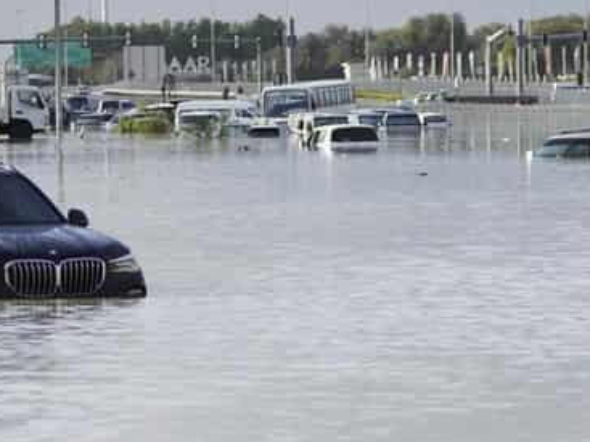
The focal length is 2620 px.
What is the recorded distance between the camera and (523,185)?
57.3m

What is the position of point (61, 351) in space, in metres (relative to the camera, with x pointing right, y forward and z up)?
(-1.75, 19.77, -0.98)

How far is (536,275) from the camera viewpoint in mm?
28464

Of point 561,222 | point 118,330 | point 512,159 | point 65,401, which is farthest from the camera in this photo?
point 512,159

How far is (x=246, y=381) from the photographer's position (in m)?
17.8

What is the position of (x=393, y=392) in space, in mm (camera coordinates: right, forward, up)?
(630, 16844, -1106)

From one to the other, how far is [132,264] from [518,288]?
176 inches

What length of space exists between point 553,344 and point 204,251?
45.4ft

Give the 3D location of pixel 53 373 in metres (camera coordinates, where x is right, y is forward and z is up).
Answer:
(-1.67, 18.21, -1.06)

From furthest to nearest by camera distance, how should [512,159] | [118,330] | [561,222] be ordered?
[512,159], [561,222], [118,330]

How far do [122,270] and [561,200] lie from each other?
26439 millimetres

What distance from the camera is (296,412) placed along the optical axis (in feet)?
52.0

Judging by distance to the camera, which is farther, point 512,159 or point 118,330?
point 512,159

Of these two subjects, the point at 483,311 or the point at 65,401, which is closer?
the point at 65,401

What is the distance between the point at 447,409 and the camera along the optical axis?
15.9 meters

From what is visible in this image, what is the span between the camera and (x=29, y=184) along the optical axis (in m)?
24.7

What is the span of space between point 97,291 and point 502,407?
321 inches

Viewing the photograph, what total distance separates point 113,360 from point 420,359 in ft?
7.34

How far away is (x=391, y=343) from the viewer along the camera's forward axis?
2050cm

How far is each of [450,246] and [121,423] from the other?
19168 mm

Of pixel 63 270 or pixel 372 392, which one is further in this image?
pixel 63 270

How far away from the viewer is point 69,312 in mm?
23090

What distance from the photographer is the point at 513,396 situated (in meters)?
16.6
